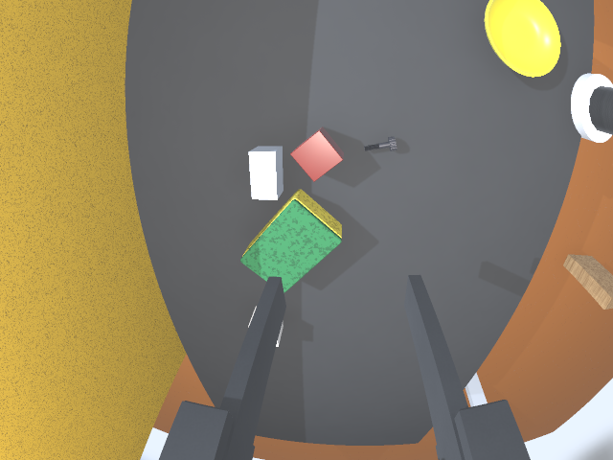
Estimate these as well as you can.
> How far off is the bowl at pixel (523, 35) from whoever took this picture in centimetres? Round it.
approx. 17 centimetres
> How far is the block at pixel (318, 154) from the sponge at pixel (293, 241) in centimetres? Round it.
approx. 9 centimetres
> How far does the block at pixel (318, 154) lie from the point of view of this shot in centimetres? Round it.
approx. 24 centimetres
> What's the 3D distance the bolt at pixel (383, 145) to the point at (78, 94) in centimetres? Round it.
approx. 59 centimetres
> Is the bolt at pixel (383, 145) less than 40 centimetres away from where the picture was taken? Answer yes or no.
yes
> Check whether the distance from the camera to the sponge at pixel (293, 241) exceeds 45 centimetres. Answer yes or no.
no
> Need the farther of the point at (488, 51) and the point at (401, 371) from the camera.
the point at (401, 371)
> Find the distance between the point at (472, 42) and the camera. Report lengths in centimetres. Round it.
approx. 19 centimetres
